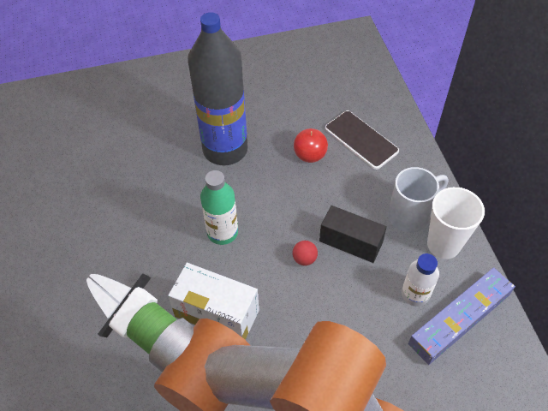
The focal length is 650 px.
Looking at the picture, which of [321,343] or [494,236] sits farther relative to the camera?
[494,236]

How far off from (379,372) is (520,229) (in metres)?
0.955

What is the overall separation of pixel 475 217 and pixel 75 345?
2.214 feet

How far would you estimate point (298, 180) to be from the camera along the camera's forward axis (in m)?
1.206

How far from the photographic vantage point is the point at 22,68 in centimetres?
271.2

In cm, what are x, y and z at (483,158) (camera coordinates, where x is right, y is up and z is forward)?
(53.7, 12.0, 166.0)

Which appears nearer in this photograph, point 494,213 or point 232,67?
point 232,67

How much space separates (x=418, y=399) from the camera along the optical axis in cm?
97.3

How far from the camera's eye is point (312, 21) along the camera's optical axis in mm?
2853

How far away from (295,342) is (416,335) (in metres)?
0.188

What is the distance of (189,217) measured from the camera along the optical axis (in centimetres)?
116.2

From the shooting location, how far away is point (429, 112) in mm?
2544

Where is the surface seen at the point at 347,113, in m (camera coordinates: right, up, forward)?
(0.146, 0.183, 1.288)

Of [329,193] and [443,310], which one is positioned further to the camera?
[329,193]

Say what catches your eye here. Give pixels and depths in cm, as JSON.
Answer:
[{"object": "ball", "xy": [305, 253], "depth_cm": 107.2}, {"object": "box", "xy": [214, 300], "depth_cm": 98.3}, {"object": "phone", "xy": [361, 139], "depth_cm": 124.9}, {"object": "bottle", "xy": [420, 280], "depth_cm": 99.6}]

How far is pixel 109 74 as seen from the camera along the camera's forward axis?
137.0cm

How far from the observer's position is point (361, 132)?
126.0 cm

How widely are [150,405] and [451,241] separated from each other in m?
0.537
